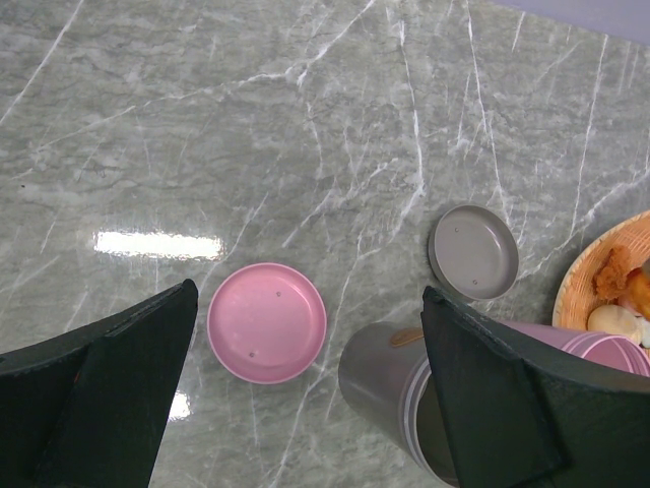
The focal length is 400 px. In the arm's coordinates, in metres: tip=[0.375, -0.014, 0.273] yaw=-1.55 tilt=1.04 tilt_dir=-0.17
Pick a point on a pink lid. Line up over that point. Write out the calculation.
Pink lid: at (267, 319)
Where the gripper would land: (239, 295)
Error right in the picture: about 0.028 m
Error up in the picture: about -0.023 m
Picture right, in the arm's axes = (cos(yaw), sin(yaw)) = (cos(-1.55), sin(-1.55)) = (0.021, -1.000)
Picture up, in the arm's axes = (-sin(yaw), cos(yaw)) = (1.000, 0.021)
Move = error right * picture right + error up * picture up = 0.028 * (0.021, -1.000) + (-0.023) * (1.000, 0.021) = (-0.022, -0.028) m
Goal = tip + move = (0.375, -0.014) + (-0.022, -0.028) = (0.353, -0.042) m
Distance to move = sqrt((-0.022)^2 + (-0.028)^2) = 0.036 m
Lined up before moving (within 0.02 m)? 0.036 >= 0.02, so no
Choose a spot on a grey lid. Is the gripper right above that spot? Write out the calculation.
Grey lid: at (472, 246)
Where the gripper would land: (239, 295)
Error right in the picture: about 0.267 m
Error up in the picture: about 0.061 m
Picture right, in the arm's axes = (cos(yaw), sin(yaw)) = (cos(-1.55), sin(-1.55)) = (0.021, -1.000)
Picture up, in the arm's axes = (-sin(yaw), cos(yaw)) = (1.000, 0.021)
Move = error right * picture right + error up * picture up = 0.267 * (0.021, -1.000) + 0.061 * (1.000, 0.021) = (0.067, -0.266) m
Goal = tip + move = (0.375, -0.014) + (0.067, -0.266) = (0.442, -0.280) m
Distance to move = sqrt(0.067^2 + (-0.266)^2) = 0.274 m
Lined up (within 0.02 m)? 0.274 >= 0.02, so no
